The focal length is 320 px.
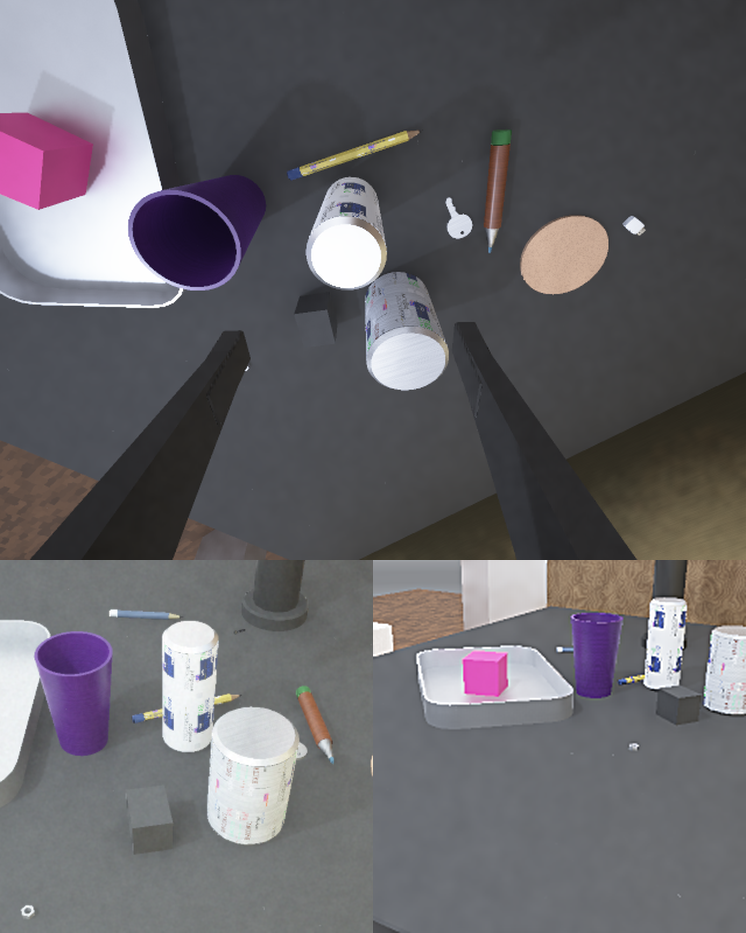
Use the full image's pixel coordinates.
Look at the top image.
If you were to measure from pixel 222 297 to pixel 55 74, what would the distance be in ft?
0.77

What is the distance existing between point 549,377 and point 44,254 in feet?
2.05

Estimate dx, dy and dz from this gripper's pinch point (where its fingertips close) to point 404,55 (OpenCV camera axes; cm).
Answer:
(3.5, -21.3, 13.7)

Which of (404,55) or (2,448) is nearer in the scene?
(404,55)

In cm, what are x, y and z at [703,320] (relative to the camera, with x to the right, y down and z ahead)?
(42.2, 5.1, 41.3)

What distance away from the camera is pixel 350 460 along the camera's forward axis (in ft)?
1.73

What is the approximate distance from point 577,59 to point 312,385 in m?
0.45

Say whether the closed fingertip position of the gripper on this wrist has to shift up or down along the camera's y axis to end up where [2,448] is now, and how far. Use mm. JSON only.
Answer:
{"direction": "down", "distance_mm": 820}

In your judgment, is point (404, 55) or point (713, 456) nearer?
point (404, 55)

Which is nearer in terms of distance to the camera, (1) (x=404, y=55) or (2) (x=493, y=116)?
(1) (x=404, y=55)

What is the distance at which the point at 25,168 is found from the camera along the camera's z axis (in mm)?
251

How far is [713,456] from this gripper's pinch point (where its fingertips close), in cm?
58.4

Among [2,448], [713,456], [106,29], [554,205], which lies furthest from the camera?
[2,448]

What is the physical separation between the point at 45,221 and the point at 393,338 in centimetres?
36.4

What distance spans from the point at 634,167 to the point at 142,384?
0.63 meters

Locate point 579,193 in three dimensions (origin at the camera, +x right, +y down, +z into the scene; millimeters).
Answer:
(212, -88, 331)

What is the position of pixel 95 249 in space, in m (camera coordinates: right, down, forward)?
(-0.290, -0.031, 0.339)

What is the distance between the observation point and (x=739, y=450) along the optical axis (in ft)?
1.36

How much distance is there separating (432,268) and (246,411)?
335 millimetres

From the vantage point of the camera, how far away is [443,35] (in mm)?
265

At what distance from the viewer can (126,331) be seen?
39.2 centimetres

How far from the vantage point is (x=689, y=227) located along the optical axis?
35.2cm

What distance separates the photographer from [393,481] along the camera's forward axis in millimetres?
558

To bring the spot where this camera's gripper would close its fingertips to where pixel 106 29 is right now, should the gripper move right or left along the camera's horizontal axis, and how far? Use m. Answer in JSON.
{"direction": "left", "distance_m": 0.199}

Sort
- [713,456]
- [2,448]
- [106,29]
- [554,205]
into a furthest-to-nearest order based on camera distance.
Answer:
1. [2,448]
2. [713,456]
3. [554,205]
4. [106,29]

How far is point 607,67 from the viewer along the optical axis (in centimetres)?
27.9

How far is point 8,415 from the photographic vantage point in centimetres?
45.4
